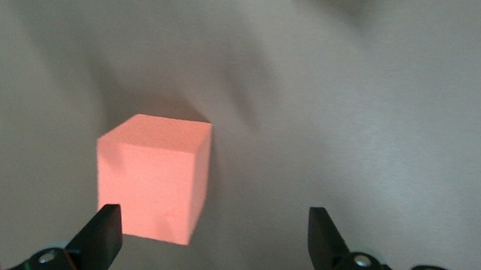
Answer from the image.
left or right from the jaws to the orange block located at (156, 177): left
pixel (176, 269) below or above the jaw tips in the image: below
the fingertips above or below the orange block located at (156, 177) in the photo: below
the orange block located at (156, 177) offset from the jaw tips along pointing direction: 1.0 in
